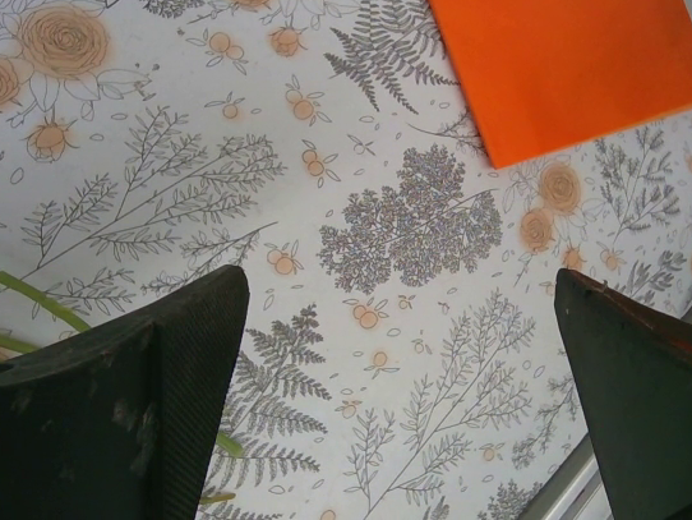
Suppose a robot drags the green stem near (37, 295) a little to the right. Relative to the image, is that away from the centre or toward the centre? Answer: Toward the centre
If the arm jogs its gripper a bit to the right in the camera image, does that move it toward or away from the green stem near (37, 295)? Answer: Away from
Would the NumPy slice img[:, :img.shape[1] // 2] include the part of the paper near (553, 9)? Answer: No
